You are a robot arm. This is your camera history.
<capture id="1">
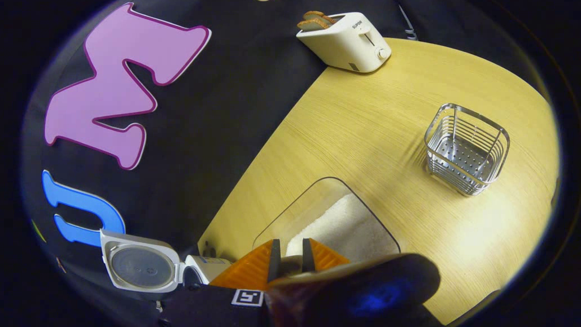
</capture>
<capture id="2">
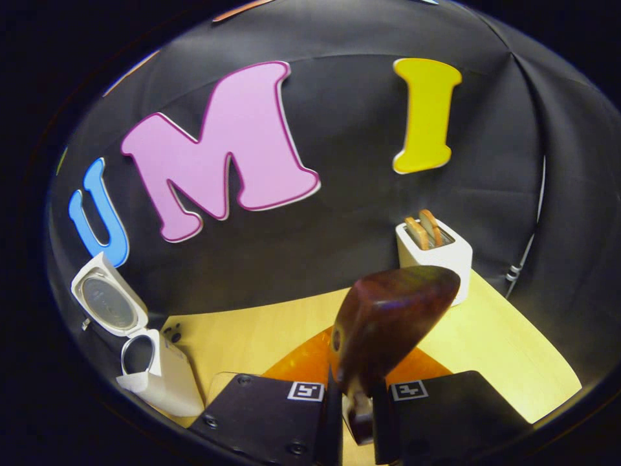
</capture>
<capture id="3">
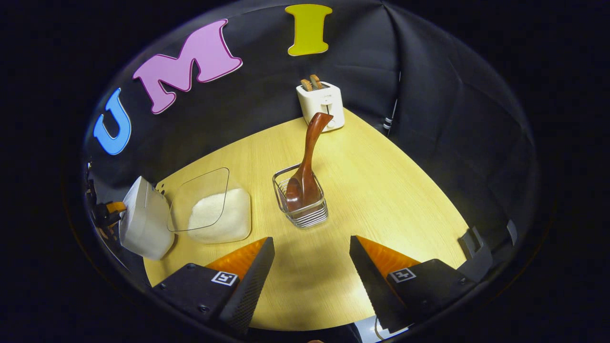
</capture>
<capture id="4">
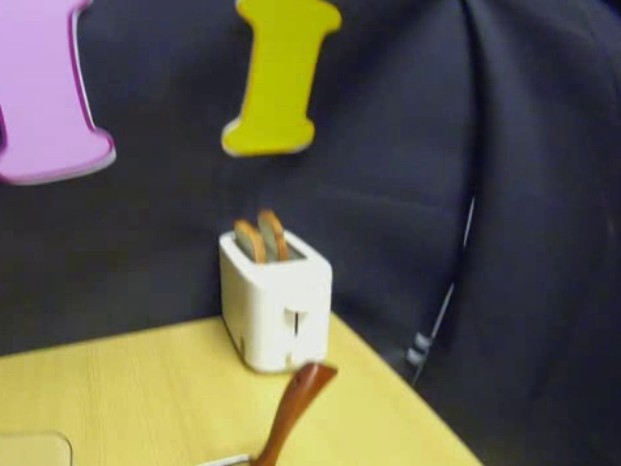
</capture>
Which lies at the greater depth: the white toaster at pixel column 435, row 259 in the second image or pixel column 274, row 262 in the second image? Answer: Pixel column 274, row 262 in the second image.
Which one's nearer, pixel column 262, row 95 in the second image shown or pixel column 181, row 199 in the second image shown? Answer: Pixel column 262, row 95 in the second image shown.
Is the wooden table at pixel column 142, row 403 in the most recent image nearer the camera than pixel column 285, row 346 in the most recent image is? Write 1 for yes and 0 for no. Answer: 1
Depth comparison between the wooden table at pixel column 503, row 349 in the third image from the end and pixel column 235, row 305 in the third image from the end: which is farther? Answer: Pixel column 235, row 305 in the third image from the end.
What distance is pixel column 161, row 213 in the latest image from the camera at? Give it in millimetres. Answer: Approximately 593 mm.
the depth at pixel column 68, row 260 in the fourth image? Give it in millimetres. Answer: Approximately 530 mm.
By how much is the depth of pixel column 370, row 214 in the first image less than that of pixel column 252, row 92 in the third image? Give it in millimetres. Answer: 188 mm.
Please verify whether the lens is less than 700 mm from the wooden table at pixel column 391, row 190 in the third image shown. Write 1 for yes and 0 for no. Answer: 1
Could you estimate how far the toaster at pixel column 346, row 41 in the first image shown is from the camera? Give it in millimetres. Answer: Approximately 285 mm.
